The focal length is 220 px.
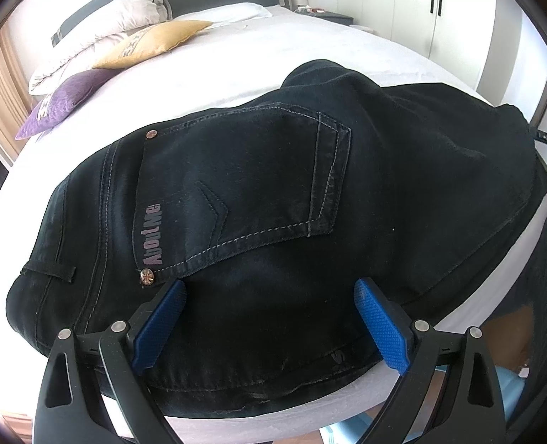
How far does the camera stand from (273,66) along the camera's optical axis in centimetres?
36.7

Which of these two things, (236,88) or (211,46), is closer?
(236,88)

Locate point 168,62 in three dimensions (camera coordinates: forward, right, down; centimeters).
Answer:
(49.6, -32.2, -49.8)

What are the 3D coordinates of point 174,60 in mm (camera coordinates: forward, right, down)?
(497, -305, -503)

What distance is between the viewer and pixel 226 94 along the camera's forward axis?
332 mm

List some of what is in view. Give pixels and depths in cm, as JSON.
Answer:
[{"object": "white bed", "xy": [240, 61], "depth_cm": 40.2}]

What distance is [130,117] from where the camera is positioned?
1.154 ft

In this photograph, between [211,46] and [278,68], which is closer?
[278,68]

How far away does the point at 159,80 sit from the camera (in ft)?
1.399

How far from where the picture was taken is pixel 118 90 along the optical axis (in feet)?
1.512

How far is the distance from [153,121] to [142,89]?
22.1cm

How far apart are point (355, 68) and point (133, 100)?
0.509m

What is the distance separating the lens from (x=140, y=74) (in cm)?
49.0

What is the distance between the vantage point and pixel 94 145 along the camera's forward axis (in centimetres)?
32.1

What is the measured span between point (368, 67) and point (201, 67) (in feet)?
1.267

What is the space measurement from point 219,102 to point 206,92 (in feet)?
0.190

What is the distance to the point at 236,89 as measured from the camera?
1.105 ft
